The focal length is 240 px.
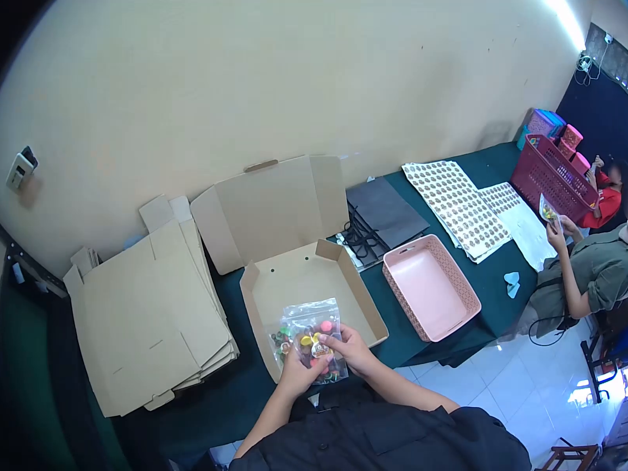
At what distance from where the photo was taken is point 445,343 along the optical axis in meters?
0.654

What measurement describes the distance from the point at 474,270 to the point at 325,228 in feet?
1.886

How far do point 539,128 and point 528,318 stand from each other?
146.0 centimetres

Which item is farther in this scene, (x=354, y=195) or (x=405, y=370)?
(x=405, y=370)

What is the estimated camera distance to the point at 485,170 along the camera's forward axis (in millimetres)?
1102

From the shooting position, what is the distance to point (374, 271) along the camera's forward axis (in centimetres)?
77.2

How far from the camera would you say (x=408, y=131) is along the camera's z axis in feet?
3.016

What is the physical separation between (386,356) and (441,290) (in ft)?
1.020

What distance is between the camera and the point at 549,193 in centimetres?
79.3

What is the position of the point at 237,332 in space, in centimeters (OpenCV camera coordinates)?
(-21.0, 25.6, 58.7)

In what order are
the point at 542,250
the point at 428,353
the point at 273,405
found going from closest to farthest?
the point at 273,405 → the point at 428,353 → the point at 542,250

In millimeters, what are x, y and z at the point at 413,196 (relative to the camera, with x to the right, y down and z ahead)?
(412, -166, 931)

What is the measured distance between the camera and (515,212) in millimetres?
911

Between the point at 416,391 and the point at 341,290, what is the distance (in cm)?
43.7

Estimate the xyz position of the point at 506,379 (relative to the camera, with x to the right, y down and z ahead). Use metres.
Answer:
(1.466, 1.138, 1.160)

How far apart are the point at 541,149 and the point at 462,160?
0.660 metres

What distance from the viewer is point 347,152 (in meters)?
0.832

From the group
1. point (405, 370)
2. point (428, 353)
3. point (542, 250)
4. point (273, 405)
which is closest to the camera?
point (273, 405)

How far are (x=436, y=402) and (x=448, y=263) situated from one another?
0.530 m

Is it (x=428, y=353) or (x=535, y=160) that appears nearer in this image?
(x=428, y=353)

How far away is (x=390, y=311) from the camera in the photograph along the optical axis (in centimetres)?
70.5

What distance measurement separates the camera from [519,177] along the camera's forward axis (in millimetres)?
967
